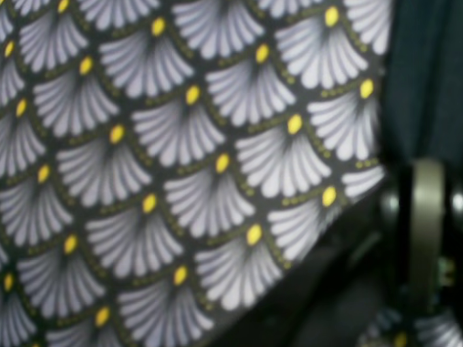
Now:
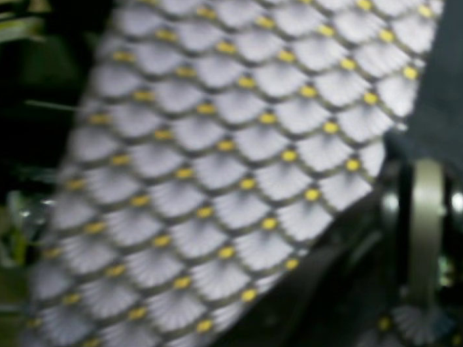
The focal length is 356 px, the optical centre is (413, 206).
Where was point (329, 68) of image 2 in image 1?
out of view
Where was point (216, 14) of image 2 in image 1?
out of view
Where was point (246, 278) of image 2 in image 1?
[149, 1]
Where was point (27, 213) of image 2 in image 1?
out of view
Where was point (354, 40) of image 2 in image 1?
out of view
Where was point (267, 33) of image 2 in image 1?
out of view
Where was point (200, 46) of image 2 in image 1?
out of view
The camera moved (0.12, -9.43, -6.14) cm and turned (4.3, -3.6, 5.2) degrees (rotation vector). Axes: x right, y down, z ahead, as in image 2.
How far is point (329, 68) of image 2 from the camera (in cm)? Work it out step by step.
Match in image 1: out of view, so can't triangulate
Depth ≈ 21.2 cm
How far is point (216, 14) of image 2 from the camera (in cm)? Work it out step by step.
Match in image 1: out of view, so can't triangulate
Depth ≈ 22.4 cm
